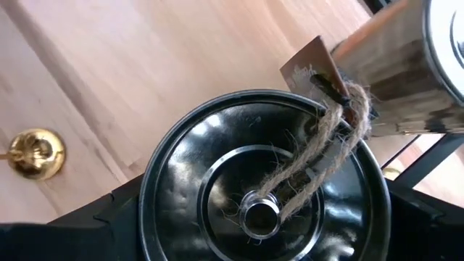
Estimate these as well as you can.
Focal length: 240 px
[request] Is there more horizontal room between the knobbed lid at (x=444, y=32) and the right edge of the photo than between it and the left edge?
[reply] no
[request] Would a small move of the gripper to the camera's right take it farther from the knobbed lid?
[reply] no
